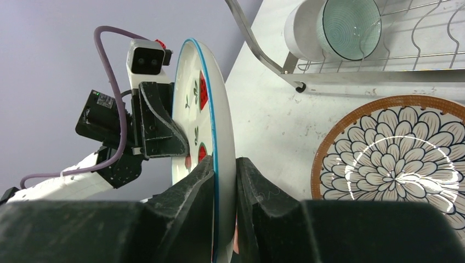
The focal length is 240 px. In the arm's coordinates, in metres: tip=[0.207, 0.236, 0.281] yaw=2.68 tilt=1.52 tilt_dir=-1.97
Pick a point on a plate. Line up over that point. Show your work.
Plate: at (390, 157)
Going straight down, the gripper lands at: (400, 227)
Gap right in the image ≈ 0.028 m (measured in the arm's xy plane; from this camera angle, the point appears left of the landing spot)
Gap up in the image ≈ 0.076 m
Image right, in the arm's axes = (cos(yaw), sin(yaw)) = (cos(2.68), sin(2.68)) = (-0.895, 0.445)
Image up, in the arm's axes = (-sin(yaw), cos(yaw)) = (-0.445, -0.895)
Move = gap right * image right + gap up * image up = 0.028 * (-0.895, 0.445) + 0.076 * (-0.445, -0.895) = (-0.059, -0.056) m
Goal = tip + move = (0.207, 0.236) + (-0.059, -0.056) = (0.148, 0.180) m
Distance to move = sqrt((-0.059)^2 + (-0.056)^2) = 0.081 m
Lined up before the move (within 0.02 m)? 0.081 >= 0.02, so no
